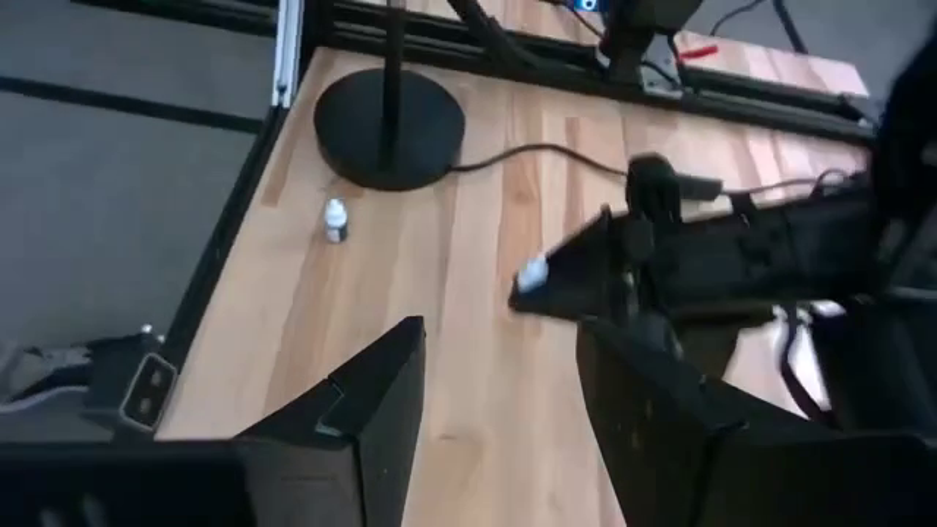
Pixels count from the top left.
If the gripper visits the white-capped bottle at (337, 214) and then comes home, is the homeward part of the trip rightward as seen from the wrist camera?
Answer:
Yes
Annotating this image, I draw a line starting at the white-capped bottle at (337, 214) and ending at the gripper. Does it head left or right?
Answer:
Right
